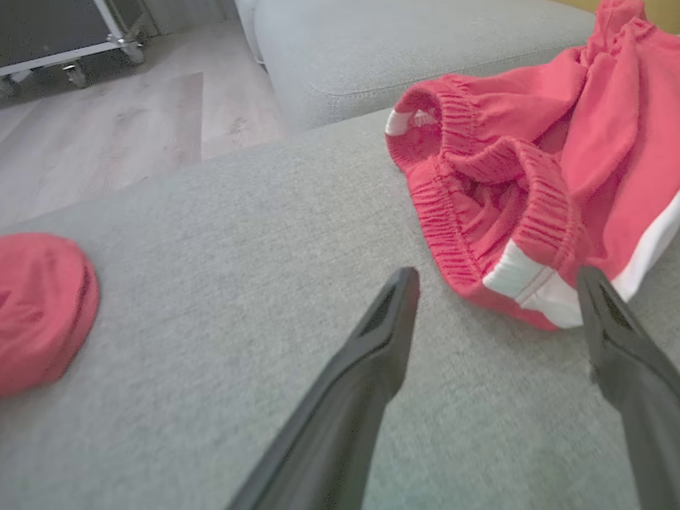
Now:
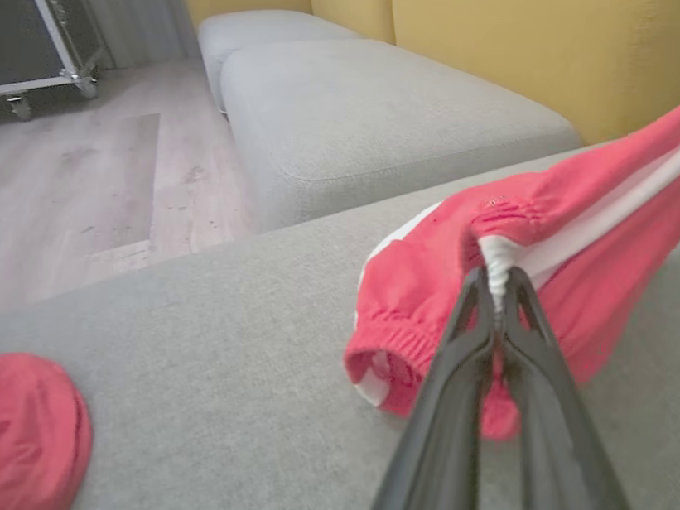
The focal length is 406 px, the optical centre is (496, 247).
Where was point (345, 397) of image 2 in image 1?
[373, 258]
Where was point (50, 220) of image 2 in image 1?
[108, 174]
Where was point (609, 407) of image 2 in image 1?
out of view
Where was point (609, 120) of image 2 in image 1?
[665, 22]
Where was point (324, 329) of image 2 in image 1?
[349, 198]
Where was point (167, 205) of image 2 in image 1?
[214, 155]
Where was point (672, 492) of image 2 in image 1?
out of view
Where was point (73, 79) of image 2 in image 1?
[119, 43]
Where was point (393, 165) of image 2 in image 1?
[426, 76]
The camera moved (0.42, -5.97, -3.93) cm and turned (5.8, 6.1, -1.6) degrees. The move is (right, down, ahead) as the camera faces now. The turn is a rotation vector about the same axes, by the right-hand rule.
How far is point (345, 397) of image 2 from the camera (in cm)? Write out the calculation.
Same point in image 1: (373, 258)
Lens distortion: small
Corrected for the turn = (373, 258) rotated by (-5.8, -6.1, 1.6) degrees = (322, 296)
Shift in y = 296 - 397 = -101 px
Pixels from centre = 296 - 247 = 49 px
Depth = (focal length * move down - pixels from centre * move ahead) / shift = (406 * (-5.97) - 49 * (-3.93)) / (-101) = (-2423.82 - (-192.57)) / (-101) = -2231.25 / (-101) = 22.1 cm
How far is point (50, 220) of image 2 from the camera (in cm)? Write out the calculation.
Same point in image 1: (108, 174)
Lens distortion: too large to triangulate
Depth: about 103.2 cm
